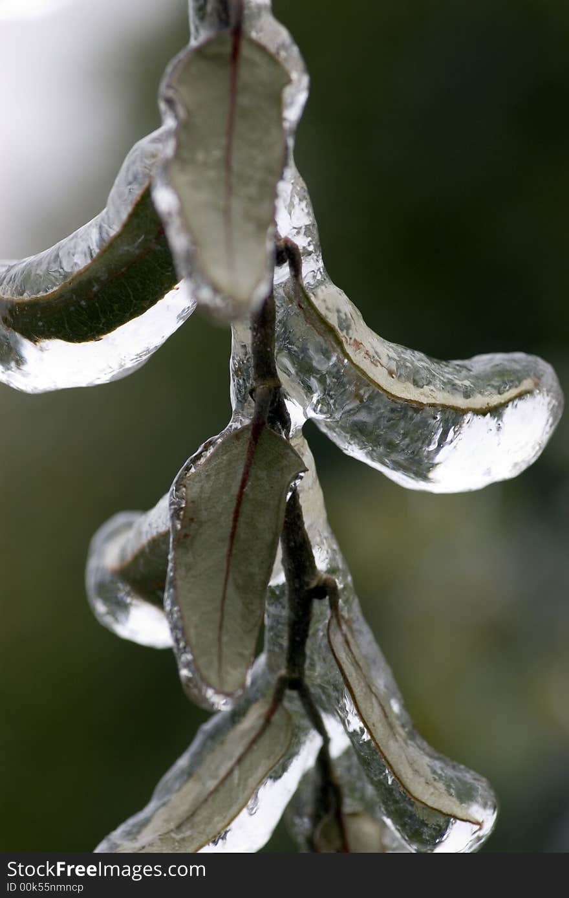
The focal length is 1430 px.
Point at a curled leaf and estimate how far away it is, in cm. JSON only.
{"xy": [402, 382], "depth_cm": 21.7}
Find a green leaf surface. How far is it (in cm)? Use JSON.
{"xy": [225, 168], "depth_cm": 17.4}
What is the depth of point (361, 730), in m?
0.224
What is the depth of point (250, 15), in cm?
19.0
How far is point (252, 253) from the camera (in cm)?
16.8
